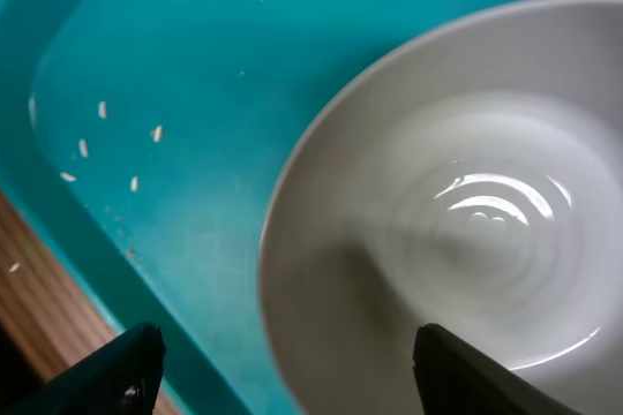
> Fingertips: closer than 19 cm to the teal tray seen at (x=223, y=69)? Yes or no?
yes
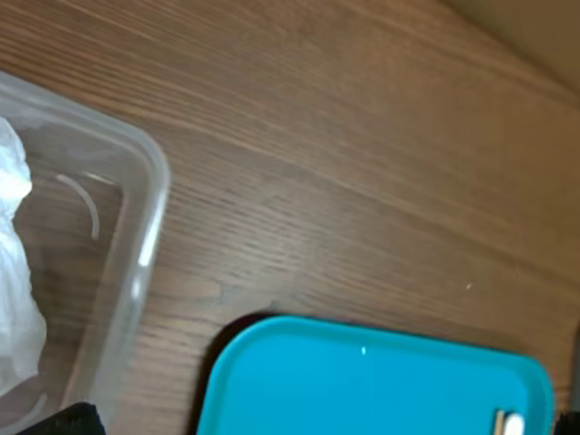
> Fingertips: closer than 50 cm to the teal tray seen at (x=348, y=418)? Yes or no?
yes
